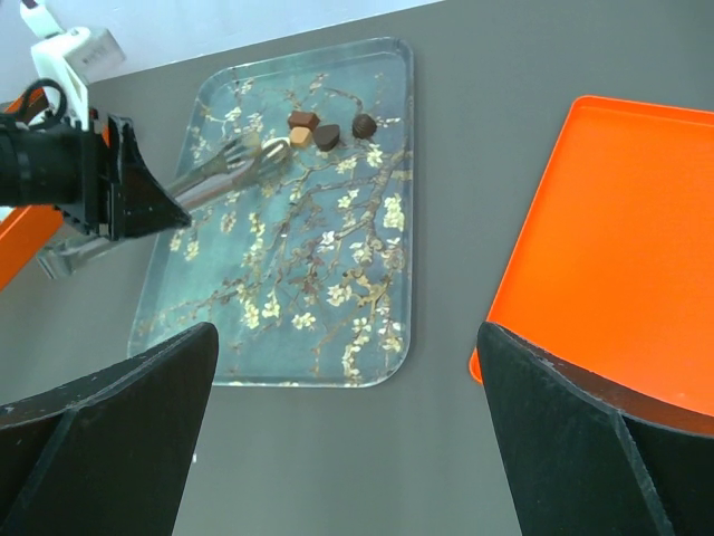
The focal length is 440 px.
Q: Find the distance between the orange lid at (625, 223) and the camera.
[A] 182 mm
[B] 398 mm
[C] 38 mm
[D] 83 mm
A: [B]
Q: How far away does the point at (135, 245) sit from the point where this was shot?
[A] 553 mm
[B] 335 mm
A: [A]
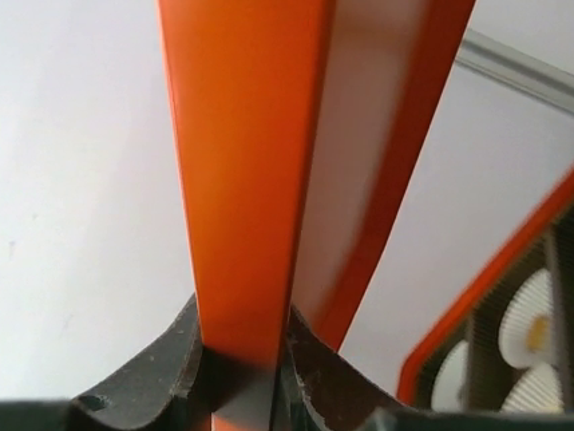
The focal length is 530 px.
Q: Find the distance between the point at (246, 378) and the camera.
[A] 288 mm
[B] 115 mm
[C] 73 mm
[D] 182 mm
A: [B]
Q: How far away does the orange lid at (258, 105) sit from the point where this was shot?
[A] 66 mm
[B] 96 mm
[C] 46 mm
[D] 32 mm
A: [A]
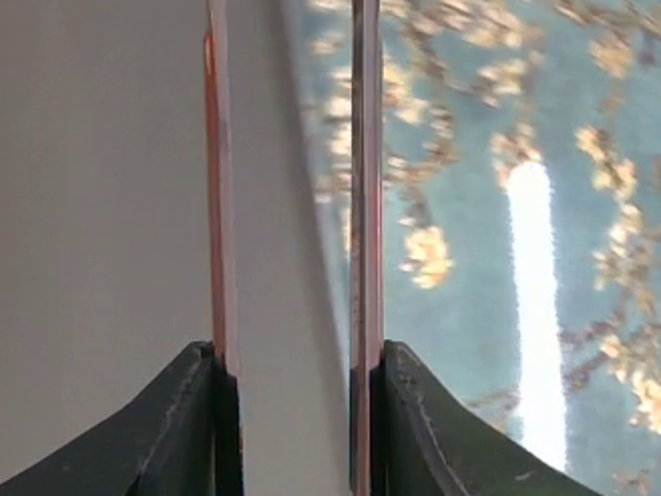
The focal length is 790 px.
Q: Find the distance between the point at (477, 229) and the camera.
[A] 336 mm
[B] 155 mm
[C] 730 mm
A: [A]
Q: How far away does the point at (292, 171) sit from the point where this was shot?
[A] 527 mm
[B] 326 mm
A: [B]
